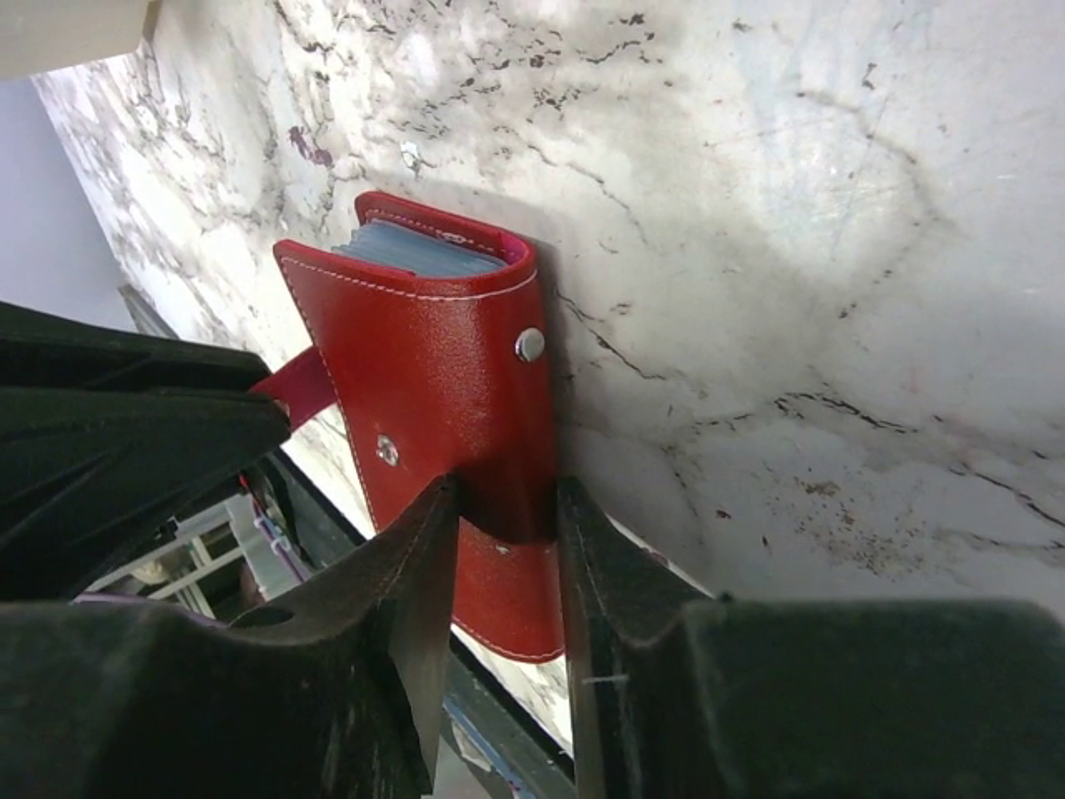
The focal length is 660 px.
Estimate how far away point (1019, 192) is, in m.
0.064
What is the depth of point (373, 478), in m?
0.182
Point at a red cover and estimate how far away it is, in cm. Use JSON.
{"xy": [426, 373], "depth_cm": 13.1}
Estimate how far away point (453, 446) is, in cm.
14.0
